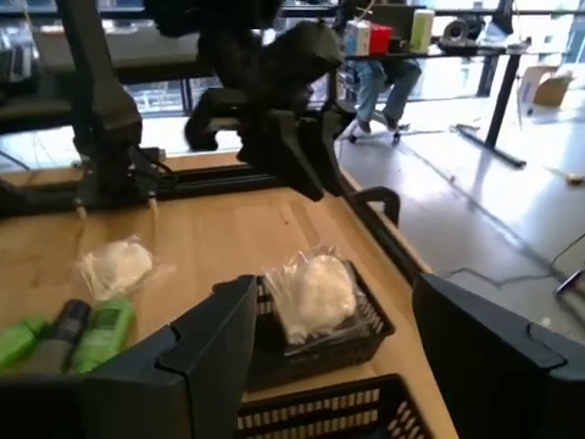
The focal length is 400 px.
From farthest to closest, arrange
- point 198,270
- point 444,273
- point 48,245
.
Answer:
1. point 444,273
2. point 48,245
3. point 198,270

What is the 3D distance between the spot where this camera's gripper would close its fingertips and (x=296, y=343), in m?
0.272

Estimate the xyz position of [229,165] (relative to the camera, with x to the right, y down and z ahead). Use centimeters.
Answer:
(-11.5, -10.0, 73.5)

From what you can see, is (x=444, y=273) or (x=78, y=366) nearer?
(x=78, y=366)

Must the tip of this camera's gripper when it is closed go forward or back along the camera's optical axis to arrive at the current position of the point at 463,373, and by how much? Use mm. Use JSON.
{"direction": "back", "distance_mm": 30}

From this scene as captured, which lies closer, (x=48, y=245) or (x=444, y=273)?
(x=48, y=245)

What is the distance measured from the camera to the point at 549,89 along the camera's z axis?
3666mm

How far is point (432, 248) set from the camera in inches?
77.16

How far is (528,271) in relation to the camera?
5.890ft

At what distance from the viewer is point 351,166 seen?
8.973 ft

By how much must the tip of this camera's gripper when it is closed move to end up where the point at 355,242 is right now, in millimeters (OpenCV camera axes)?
(76, 14, 455)

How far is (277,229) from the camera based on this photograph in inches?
23.28

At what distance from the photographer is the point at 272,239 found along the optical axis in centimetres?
57.0

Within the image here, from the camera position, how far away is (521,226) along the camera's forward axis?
6.939 feet

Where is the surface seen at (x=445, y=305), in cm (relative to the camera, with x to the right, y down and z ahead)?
(3.4, 1.9, 8.6)

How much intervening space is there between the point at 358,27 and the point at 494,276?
144.7 cm

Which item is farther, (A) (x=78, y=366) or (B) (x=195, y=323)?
(A) (x=78, y=366)

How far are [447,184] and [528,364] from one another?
267.5 centimetres

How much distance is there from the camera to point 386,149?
3.038m

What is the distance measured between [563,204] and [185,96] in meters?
2.915

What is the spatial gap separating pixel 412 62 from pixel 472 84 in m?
1.357

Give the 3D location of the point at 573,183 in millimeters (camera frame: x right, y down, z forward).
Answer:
(1859, -238, 2542)

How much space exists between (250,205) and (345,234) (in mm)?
169

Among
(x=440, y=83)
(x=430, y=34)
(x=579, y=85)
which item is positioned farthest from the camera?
(x=579, y=85)

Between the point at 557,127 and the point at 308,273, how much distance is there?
3.900 meters

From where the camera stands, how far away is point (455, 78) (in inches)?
146.05

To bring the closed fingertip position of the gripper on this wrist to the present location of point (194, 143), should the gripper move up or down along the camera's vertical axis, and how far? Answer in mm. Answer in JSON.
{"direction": "up", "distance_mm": 77}
